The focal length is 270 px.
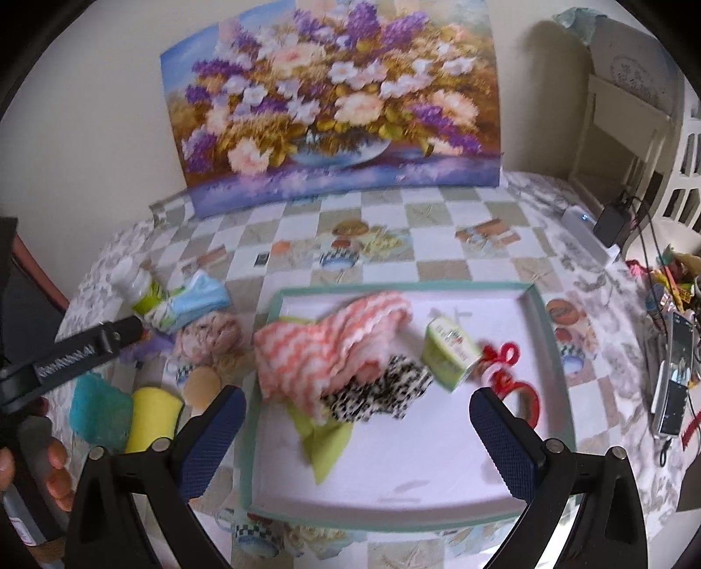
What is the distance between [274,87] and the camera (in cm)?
31.5

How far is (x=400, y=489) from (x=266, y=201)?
1.584 feet

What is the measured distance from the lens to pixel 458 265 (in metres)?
0.320

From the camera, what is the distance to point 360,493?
0.193m

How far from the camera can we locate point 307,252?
364 mm

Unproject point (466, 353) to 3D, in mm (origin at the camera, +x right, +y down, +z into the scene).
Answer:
(83, 34, 188)

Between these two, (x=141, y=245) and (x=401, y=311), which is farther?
(x=141, y=245)

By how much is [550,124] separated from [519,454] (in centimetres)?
64.3

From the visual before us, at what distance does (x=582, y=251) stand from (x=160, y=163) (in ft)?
2.884

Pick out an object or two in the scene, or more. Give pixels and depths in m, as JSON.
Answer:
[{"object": "spotted scrunchie", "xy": [386, 394], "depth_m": 0.213}]

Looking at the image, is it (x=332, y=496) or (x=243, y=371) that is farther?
(x=243, y=371)

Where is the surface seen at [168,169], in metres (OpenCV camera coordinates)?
(-0.447, -0.334, 0.467)

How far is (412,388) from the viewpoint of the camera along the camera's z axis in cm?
19.7

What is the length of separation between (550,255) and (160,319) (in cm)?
55.5

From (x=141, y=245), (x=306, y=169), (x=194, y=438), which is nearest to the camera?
(x=194, y=438)

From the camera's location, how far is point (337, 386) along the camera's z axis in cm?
21.1

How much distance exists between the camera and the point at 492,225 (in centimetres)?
35.0

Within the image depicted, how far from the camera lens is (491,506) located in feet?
0.547
